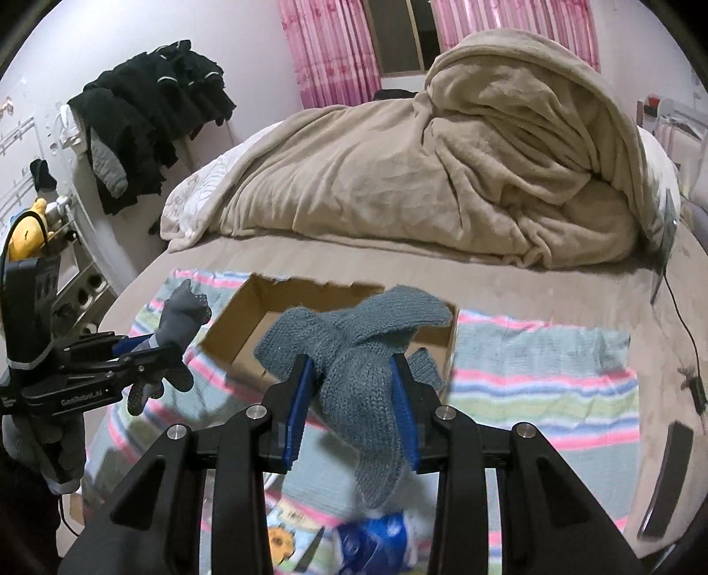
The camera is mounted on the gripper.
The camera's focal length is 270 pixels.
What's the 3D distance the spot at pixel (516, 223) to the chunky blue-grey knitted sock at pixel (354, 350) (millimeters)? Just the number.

380

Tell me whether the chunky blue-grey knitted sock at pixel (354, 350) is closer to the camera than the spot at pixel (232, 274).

yes

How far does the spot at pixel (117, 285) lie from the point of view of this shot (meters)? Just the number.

1.298

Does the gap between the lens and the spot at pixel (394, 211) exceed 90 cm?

no

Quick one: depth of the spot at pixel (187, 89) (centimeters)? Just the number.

110.1

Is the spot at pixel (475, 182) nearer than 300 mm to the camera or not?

no

